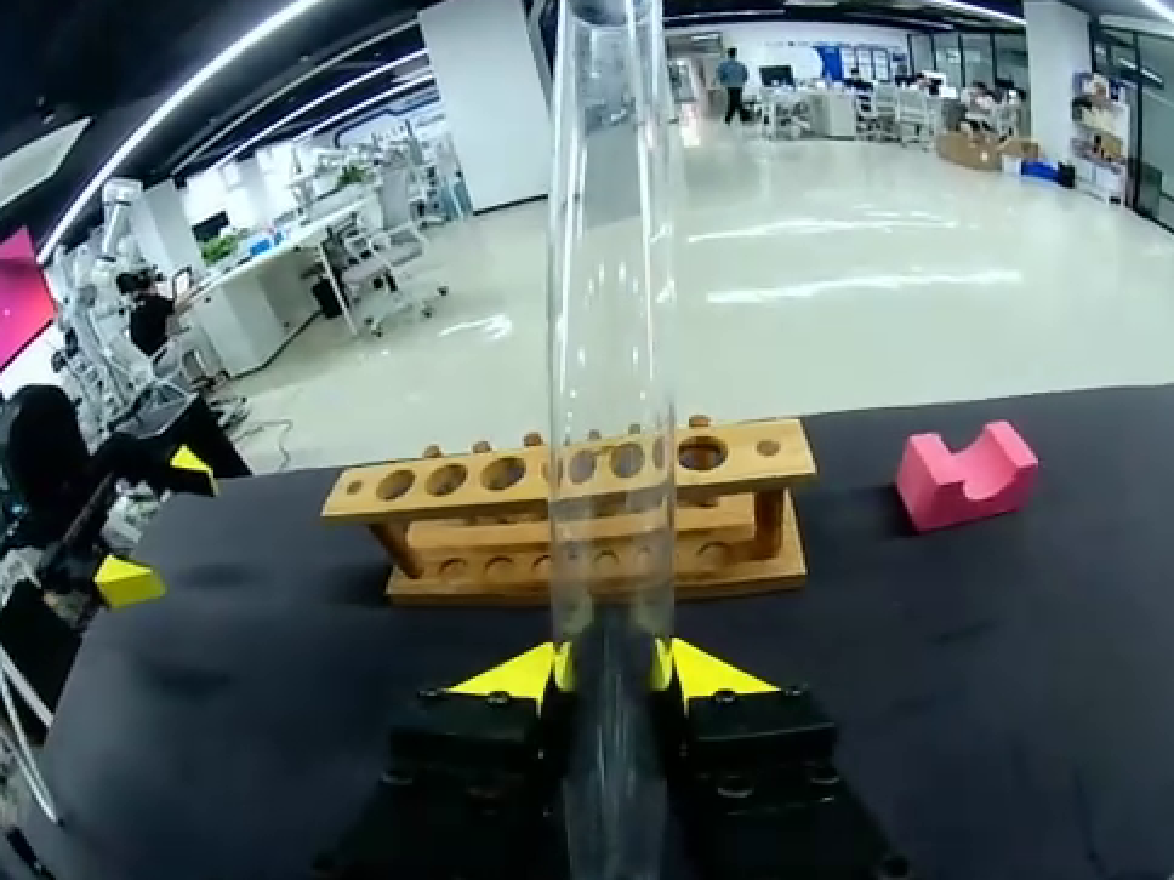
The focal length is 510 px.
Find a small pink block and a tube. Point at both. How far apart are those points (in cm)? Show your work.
Small pink block: pixel (947, 488), depth ≈ 23.4 cm
Tube: pixel (607, 289), depth ≈ 8.1 cm
Offset across the image ≈ 17.7 cm
Depth offset = 23.4 - 8.1 = 15.3 cm
Straight-line distance = √(offset across the image² + depth offset²) = √(17.7² + 15.3²) = 23.4 cm
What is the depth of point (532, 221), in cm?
399.2
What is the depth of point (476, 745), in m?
0.07
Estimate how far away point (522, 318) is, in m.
2.46
